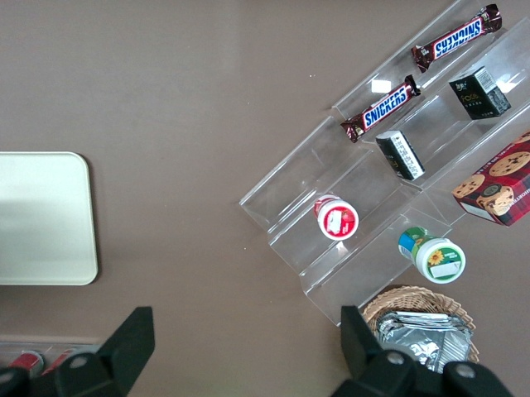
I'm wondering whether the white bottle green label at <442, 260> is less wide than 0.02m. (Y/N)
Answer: N
